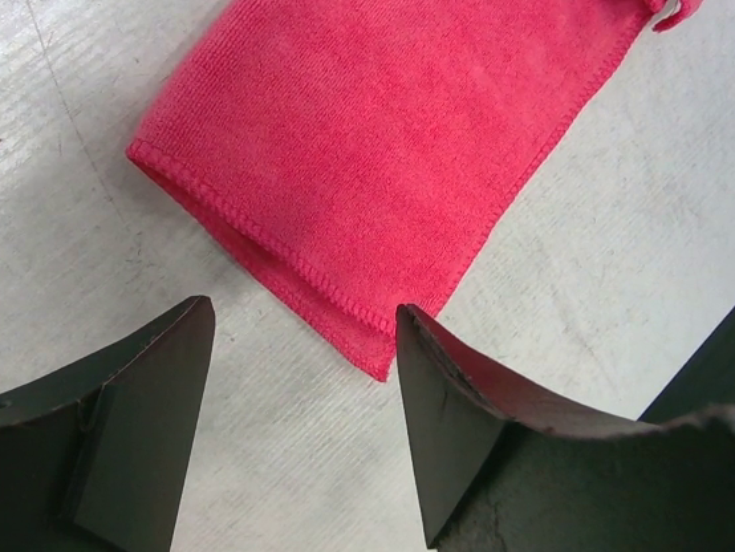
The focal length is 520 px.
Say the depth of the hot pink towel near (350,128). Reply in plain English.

Looking through the camera, the hot pink towel is about 194 mm away.

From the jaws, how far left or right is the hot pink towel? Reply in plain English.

The left/right displacement of the hot pink towel relative to the tool tip is 15 mm to the right.

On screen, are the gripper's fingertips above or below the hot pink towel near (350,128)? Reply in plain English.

In the frame, the gripper's fingertips are below the hot pink towel near (350,128).

